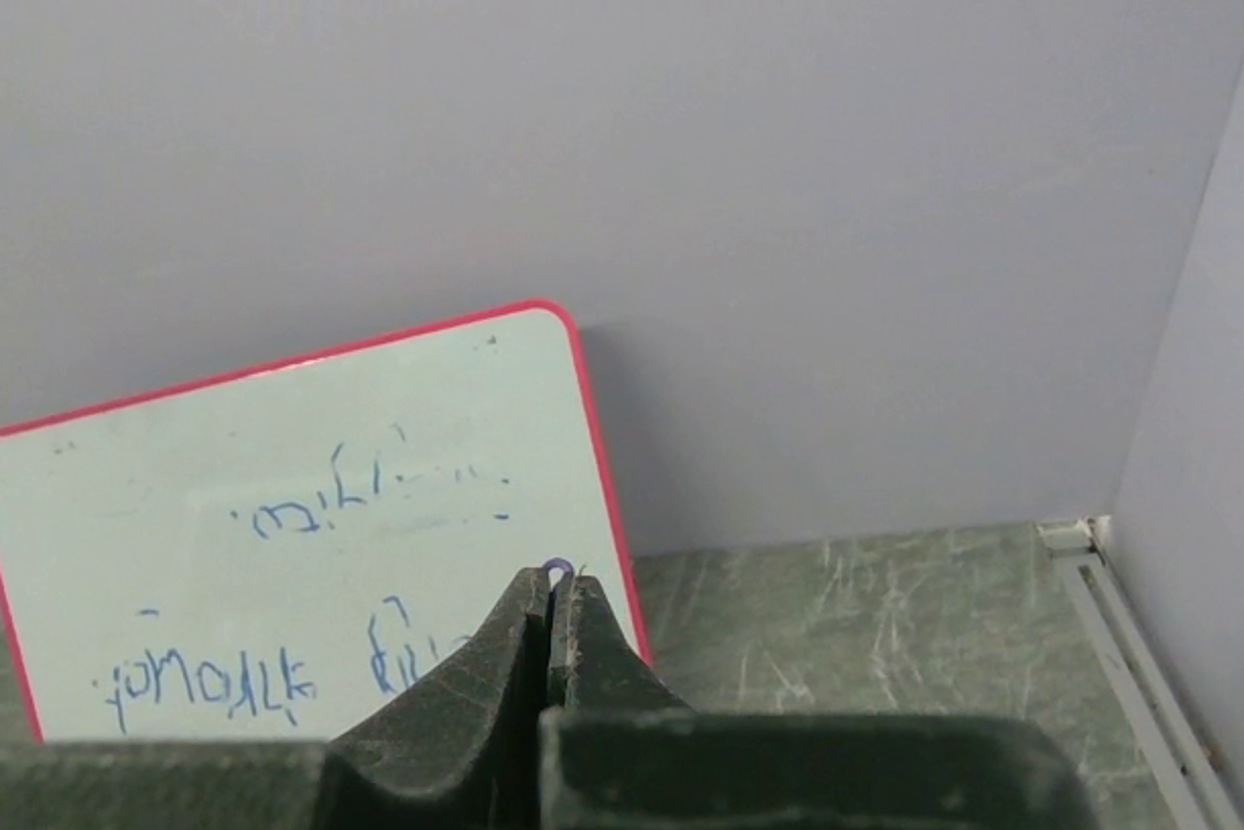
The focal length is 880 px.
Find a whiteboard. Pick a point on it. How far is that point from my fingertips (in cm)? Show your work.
Where the fingertips would meet: pixel (561, 595), depth: about 14.9 cm
Whiteboard: pixel (265, 527), depth: about 57.3 cm
Ahead = object depth - fingertip depth = 57.3 - 14.9 = 42.4 cm
Right of the fingertips: about -20.9 cm
Down from the fingertips: about 1.0 cm
Straight-line distance = sqrt(ahead^2 + right^2 + down^2) = sqrt(42.4^2 + (-20.9)^2 + 1.0^2) = 47.3 cm
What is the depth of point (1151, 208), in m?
0.53
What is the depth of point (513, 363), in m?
0.56
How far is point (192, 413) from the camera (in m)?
0.57
